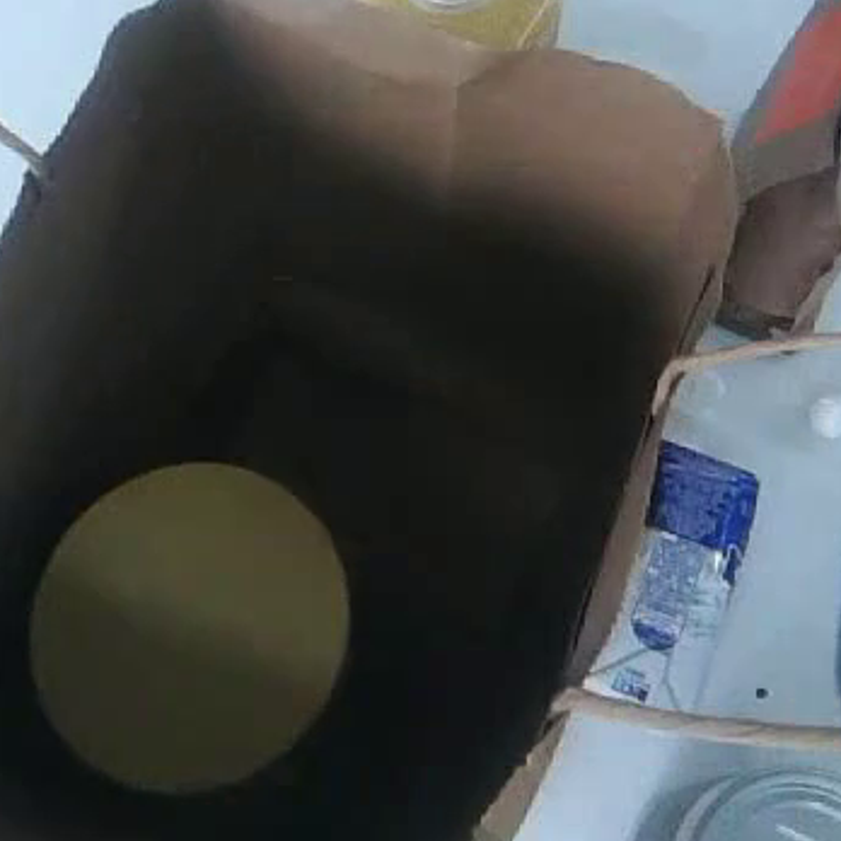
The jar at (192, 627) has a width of 9.2 cm.
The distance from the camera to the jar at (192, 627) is 34.0 cm.
